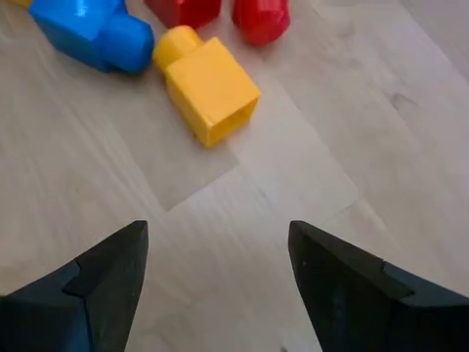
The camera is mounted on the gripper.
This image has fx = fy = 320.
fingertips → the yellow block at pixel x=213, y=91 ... 71 mm
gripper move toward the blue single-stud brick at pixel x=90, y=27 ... left: 59 mm, up: 71 mm, forward: 76 mm
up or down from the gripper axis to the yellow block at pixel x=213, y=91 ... up
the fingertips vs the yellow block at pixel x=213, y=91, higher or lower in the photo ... lower
